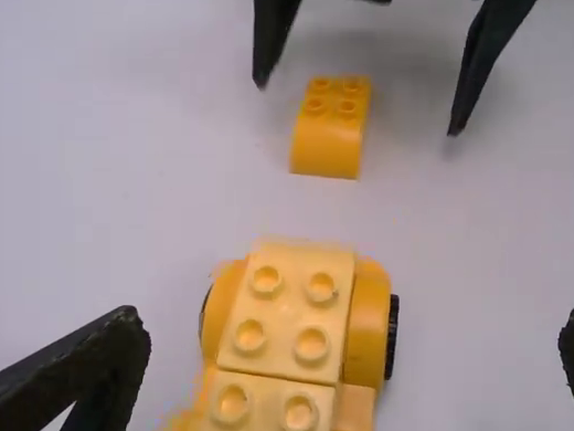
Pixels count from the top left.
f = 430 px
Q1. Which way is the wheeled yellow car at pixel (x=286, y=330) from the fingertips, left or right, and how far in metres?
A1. left 0.017m

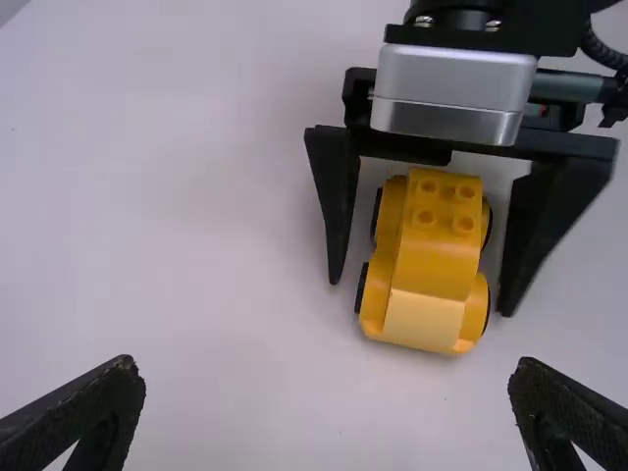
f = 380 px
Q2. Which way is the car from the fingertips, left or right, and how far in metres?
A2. right 0.044m

